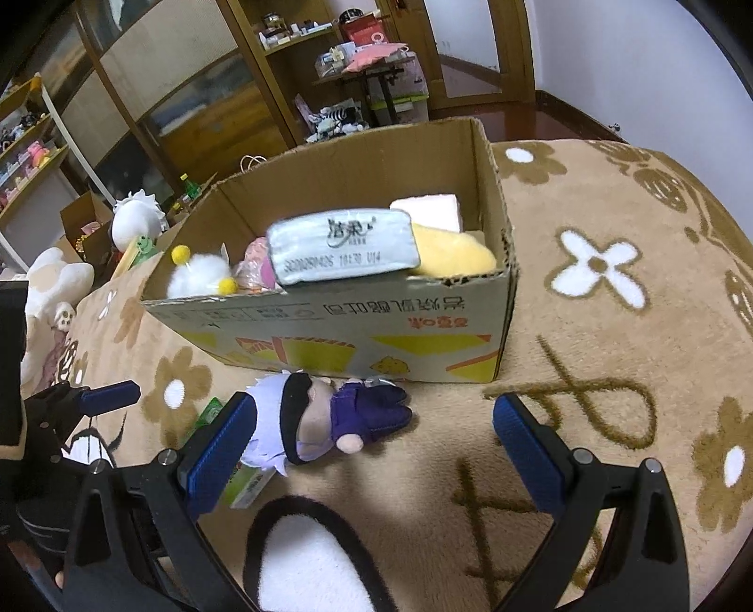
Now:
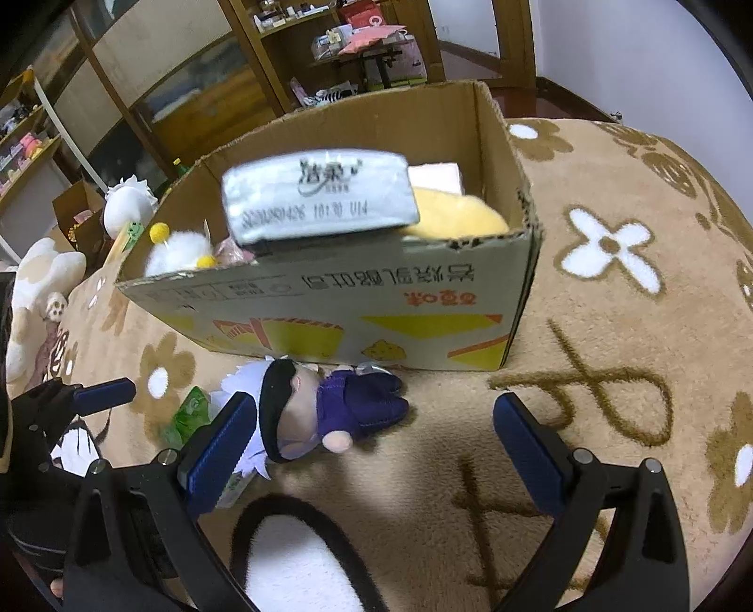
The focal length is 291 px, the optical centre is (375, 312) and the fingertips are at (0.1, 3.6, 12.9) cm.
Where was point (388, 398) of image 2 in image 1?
[394, 407]
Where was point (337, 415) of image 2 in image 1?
[349, 420]
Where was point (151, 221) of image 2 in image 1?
[171, 242]
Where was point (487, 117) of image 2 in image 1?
[482, 155]
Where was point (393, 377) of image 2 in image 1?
[398, 389]
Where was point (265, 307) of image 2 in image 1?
[287, 328]
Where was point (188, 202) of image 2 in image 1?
[206, 225]
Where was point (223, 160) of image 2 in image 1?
[239, 186]
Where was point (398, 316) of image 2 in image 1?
[403, 336]
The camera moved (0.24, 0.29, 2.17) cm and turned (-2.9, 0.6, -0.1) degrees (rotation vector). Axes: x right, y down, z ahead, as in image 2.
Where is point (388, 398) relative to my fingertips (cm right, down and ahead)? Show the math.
Same point in image 1: (394, 407)
Lens distortion: small
Corrected for the turn = (394, 407) rotated by (2.9, -0.6, 0.1) degrees = (391, 391)
Parallax in y = 391 - 398 = -7 px, too small to triangulate
Estimated depth ~ 14.4 cm
Right of the camera ~ 0.6 cm
Down from the camera ~ 4.4 cm
From the fingertips = (right, down, depth) - fingertips = (0.6, 4.4, 14.4) - (0.1, 3.6, 12.9) = (0.5, 0.8, 1.5) cm
Would the fingertips close on that exact spot? maybe
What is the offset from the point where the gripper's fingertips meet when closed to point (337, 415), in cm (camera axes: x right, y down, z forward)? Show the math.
Same point in image 1: (349, 420)
Lens distortion: too large to triangulate
Estimated depth ~ 13.4 cm
Right of the camera ~ -1.8 cm
Down from the camera ~ 4.9 cm
From the fingertips = (right, down, depth) - fingertips = (-1.8, 4.9, 13.4) - (0.1, 3.6, 12.9) = (-1.9, 1.3, 0.5) cm
Would the fingertips close on that exact spot? maybe
